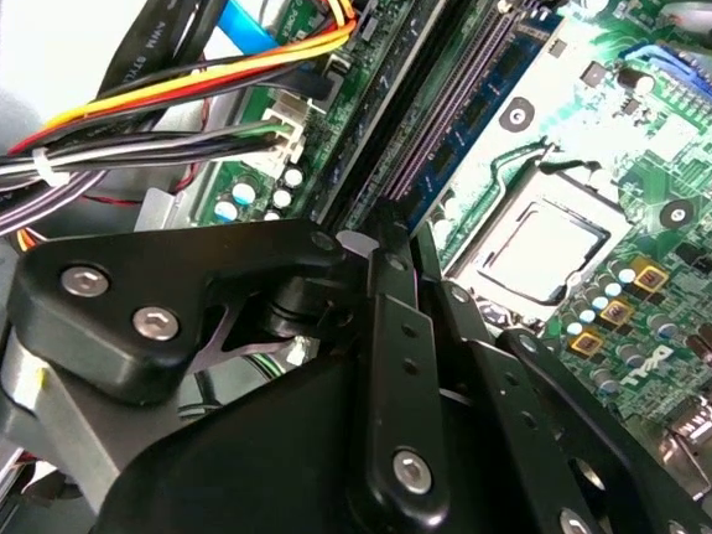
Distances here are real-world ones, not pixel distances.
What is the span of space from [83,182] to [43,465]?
103 millimetres

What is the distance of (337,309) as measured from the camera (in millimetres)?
114

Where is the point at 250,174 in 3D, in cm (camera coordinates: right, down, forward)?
(-3.7, -3.2, 17.1)

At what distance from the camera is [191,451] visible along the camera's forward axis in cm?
6.3

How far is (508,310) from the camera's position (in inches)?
7.76

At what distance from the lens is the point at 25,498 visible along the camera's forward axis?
0.553 feet

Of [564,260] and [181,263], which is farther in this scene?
[564,260]

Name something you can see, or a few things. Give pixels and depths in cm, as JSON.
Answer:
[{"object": "stick", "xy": [461, 125], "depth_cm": 15.4}]

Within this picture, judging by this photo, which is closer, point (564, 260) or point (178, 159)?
point (178, 159)

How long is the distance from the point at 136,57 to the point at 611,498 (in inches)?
5.17

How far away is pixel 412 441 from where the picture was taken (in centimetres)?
7.1

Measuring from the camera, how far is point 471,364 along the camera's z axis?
10.1cm

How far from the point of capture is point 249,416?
0.235ft

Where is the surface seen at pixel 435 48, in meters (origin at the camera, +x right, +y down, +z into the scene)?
(0.024, -0.065, 0.146)

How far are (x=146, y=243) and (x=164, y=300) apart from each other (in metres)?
0.015

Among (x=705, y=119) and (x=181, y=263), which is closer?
(x=181, y=263)

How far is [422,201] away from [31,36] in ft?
0.474

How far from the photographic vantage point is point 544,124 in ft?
0.532
